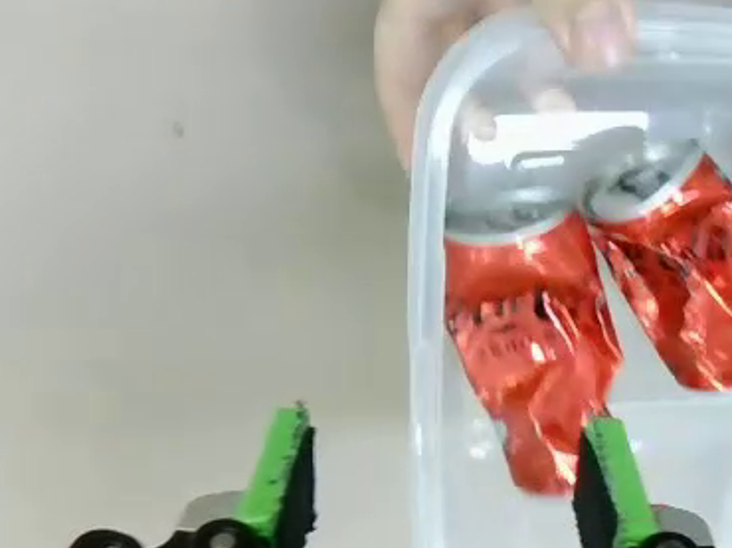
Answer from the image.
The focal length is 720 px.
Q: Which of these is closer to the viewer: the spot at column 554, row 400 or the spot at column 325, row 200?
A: the spot at column 554, row 400
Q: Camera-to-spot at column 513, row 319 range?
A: 255 millimetres
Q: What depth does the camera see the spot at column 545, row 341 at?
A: 255 millimetres
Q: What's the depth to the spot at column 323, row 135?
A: 383 millimetres
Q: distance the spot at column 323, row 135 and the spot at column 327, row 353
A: 124 millimetres
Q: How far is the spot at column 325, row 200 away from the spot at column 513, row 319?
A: 166 millimetres
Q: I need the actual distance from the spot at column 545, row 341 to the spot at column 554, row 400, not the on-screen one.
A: 24 millimetres
